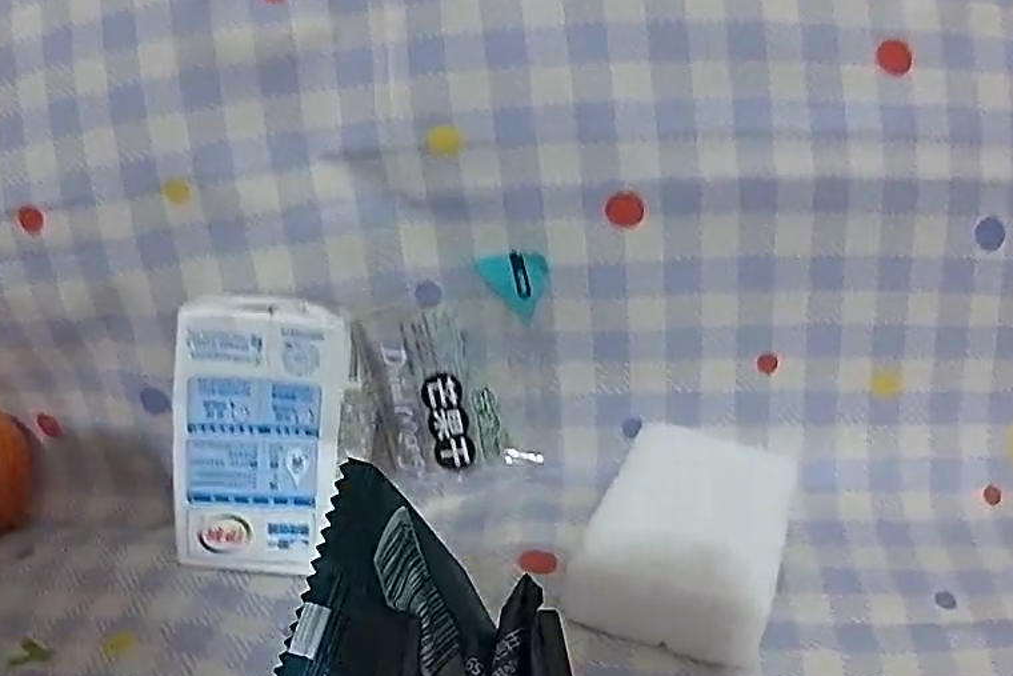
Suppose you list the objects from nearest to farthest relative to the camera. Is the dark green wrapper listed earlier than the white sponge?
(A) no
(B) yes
(B)
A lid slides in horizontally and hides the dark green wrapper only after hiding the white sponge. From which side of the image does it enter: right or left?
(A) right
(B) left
(A)
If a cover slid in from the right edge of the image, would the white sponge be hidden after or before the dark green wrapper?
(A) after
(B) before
(B)
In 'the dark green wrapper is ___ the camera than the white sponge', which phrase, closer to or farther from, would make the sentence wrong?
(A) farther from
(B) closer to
(A)
